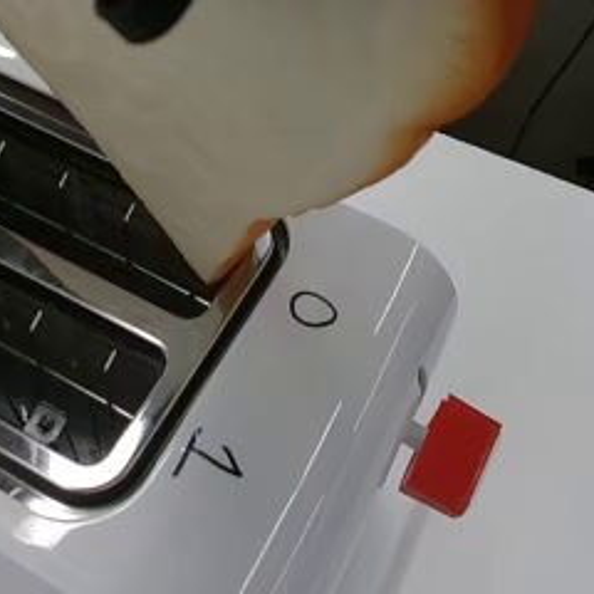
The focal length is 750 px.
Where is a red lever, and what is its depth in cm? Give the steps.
Pixel: (446, 471)
Endpoints: (428, 505), (477, 408)
Apparent size = sqrt((477 - 428)**2 + (505 - 408)**2) = 109 px
Actual size ~ 3.5 cm
Distance from the camera = focal length * actual size / apparent size = 750 * 3.5 / 109 = 24.1 cm
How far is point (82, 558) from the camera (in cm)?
16.7
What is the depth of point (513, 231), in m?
0.489
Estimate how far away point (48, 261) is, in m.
0.211
